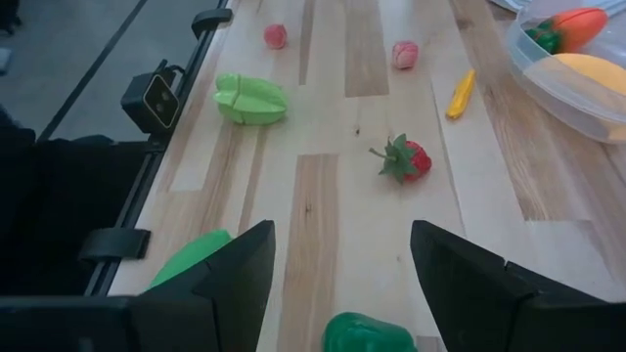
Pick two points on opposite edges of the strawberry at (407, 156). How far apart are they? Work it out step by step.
Physical size ≈ 3.8 cm
Endpoints: (381, 169), (423, 149)
Apparent size = √((423 - 381)² + (169 - 149)²) = 47 px
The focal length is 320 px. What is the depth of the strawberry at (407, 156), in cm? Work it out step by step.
Depth = focal length · physical size / apparent size = 320 · 3.8 / 47 = 25.9 cm
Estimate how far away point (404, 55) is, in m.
0.332
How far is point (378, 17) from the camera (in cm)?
41.0
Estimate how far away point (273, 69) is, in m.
0.378
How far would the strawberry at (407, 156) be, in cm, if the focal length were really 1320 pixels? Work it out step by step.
Depth = focal length · physical size / apparent size = 1320 · 3.8 / 47 = 106.7 cm
